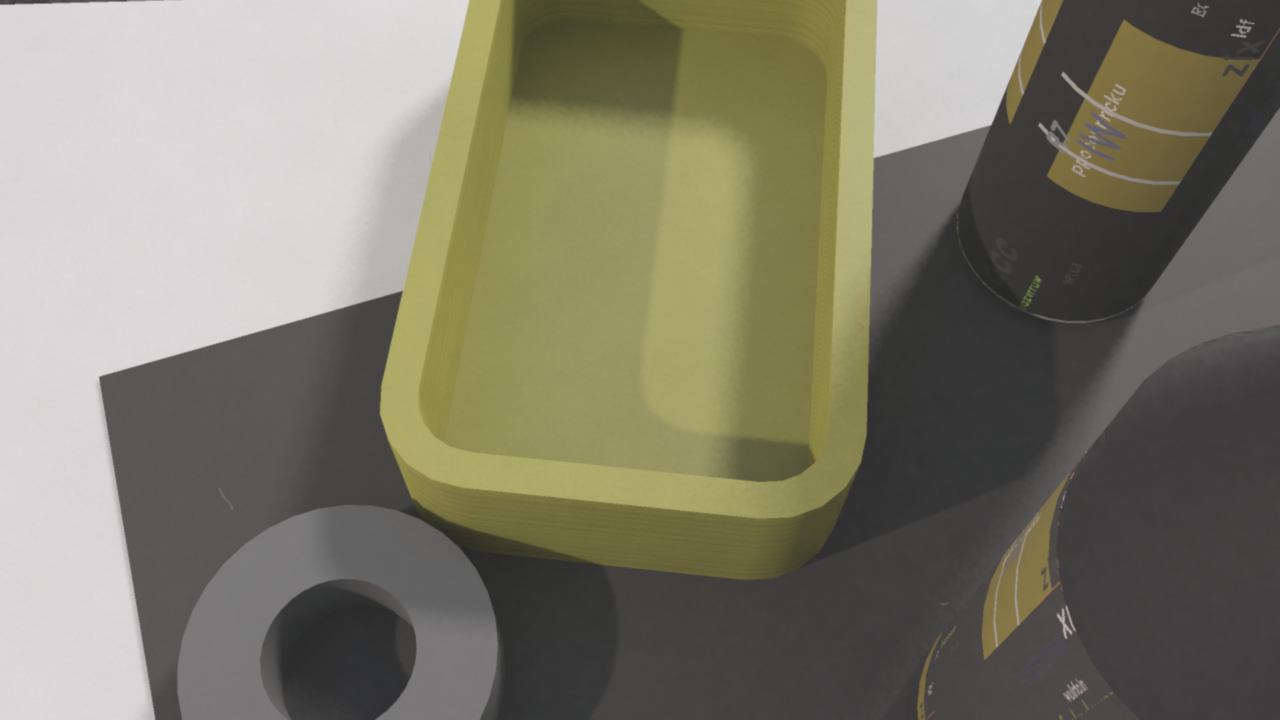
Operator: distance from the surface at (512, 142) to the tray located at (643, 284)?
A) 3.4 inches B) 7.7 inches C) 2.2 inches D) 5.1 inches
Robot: C
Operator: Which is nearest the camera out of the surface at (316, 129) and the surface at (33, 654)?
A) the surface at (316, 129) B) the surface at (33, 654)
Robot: B
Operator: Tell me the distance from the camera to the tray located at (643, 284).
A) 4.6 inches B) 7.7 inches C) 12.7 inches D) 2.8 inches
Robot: C
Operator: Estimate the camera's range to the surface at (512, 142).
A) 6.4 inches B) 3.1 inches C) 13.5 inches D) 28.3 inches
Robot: C
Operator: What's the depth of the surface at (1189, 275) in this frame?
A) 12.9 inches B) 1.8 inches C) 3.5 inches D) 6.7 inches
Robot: A
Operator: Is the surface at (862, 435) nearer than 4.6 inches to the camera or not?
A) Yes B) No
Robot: B
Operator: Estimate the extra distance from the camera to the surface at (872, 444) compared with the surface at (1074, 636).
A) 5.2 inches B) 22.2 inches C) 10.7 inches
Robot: A
